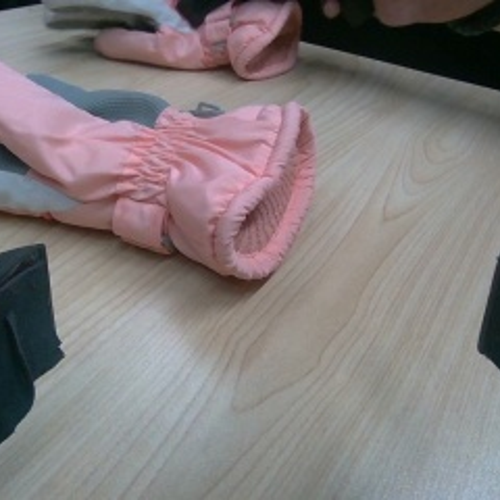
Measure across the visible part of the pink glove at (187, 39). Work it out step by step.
True size ≈ 16.6 cm
Edges: (96, 39), (298, 39)
Size in the image = 298 - 96 = 202 px
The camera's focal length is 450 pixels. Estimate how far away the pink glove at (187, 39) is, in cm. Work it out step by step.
Depth = focal length * true size / size in the image = 450 * 16.6 / 202 = 37.0 cm
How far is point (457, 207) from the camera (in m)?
0.233
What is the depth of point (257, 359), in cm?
15.4
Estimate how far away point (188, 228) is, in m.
0.162
